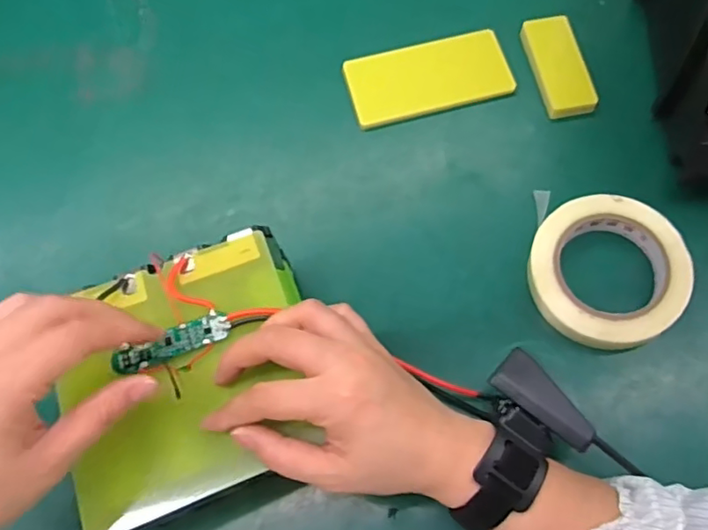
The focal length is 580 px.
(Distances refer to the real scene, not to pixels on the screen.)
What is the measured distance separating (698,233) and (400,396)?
10.93 inches

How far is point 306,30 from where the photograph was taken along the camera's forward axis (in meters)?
0.543

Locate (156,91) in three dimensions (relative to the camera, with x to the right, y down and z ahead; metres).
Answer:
(-0.161, -0.146, 0.533)

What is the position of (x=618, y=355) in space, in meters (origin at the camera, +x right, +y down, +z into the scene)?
(0.186, 0.063, 0.379)

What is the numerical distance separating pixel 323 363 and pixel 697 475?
24.9 cm

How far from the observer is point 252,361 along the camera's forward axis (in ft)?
1.060

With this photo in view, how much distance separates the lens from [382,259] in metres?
0.435

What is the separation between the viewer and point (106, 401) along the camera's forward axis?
0.300 m

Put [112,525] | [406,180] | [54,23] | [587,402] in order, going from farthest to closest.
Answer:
1. [54,23]
2. [406,180]
3. [587,402]
4. [112,525]

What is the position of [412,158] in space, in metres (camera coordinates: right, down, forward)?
(0.049, -0.086, 0.470)

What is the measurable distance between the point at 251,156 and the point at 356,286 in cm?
14.6

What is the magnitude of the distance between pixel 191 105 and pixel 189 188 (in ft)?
0.259

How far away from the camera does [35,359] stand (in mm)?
287

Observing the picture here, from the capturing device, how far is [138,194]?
0.502 metres

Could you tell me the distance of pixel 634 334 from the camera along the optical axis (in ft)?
1.210

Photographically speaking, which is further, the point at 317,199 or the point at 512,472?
the point at 317,199

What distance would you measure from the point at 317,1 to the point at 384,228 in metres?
0.252

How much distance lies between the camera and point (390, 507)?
371 millimetres

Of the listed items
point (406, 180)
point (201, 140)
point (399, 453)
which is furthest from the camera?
point (201, 140)

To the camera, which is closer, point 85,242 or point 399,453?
point 399,453

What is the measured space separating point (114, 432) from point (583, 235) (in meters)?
0.340

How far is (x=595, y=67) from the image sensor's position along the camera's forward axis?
0.487 meters

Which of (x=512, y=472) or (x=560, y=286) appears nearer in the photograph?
(x=512, y=472)
